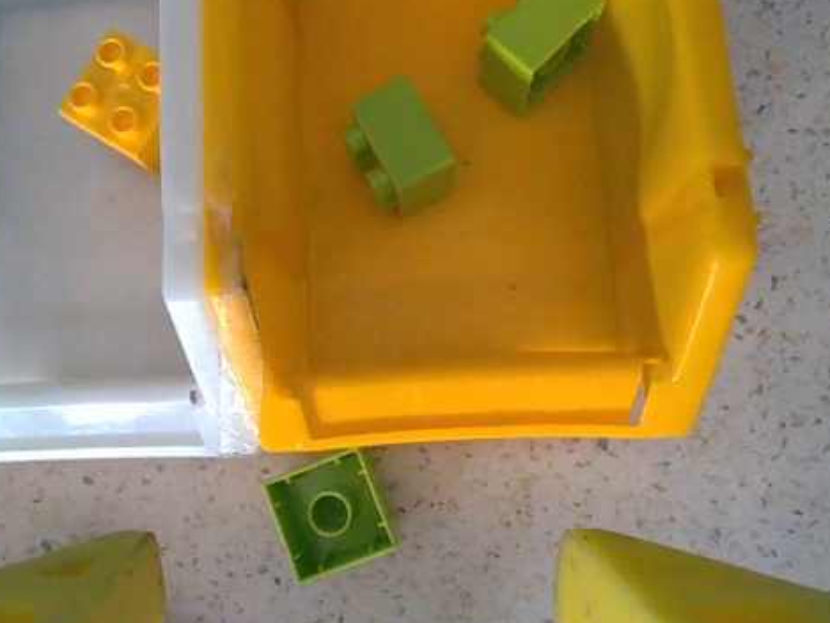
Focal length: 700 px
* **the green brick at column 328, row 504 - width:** 0.03m
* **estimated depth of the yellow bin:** 0.22m
